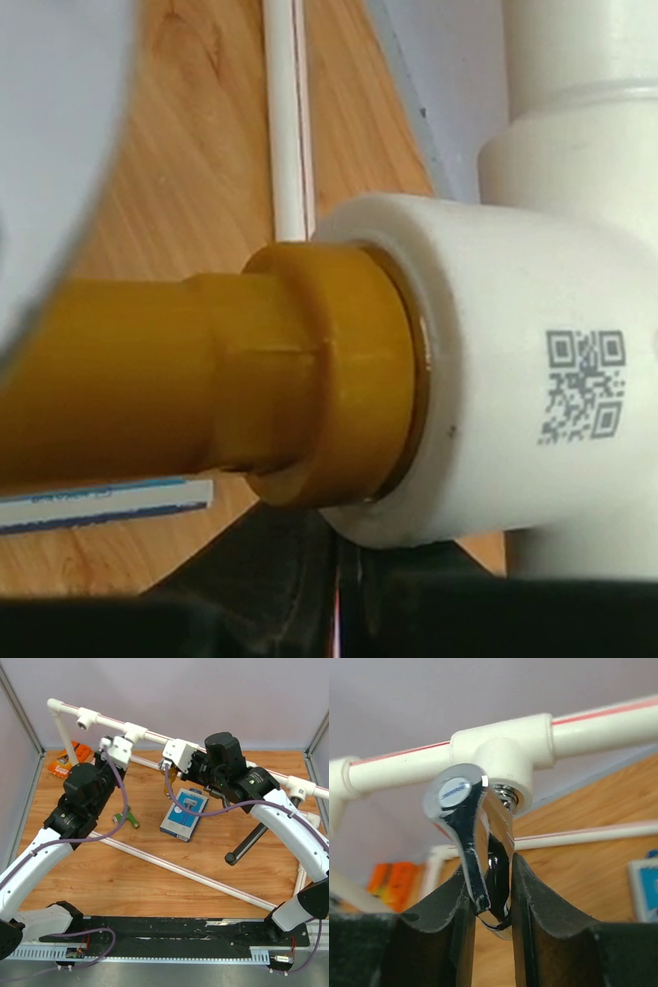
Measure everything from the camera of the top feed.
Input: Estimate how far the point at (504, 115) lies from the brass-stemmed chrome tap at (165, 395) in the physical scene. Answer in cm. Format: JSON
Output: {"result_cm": 55.7}
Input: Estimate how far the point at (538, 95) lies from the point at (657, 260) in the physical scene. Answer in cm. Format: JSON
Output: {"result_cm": 2.6}
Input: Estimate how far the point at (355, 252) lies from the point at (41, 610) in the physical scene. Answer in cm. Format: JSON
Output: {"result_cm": 5.5}
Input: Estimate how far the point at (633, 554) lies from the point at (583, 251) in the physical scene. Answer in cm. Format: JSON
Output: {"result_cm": 3.3}
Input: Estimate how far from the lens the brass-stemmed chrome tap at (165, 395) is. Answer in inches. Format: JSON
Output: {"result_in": 2.8}
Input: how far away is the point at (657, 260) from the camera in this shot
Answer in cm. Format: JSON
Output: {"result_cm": 9.1}
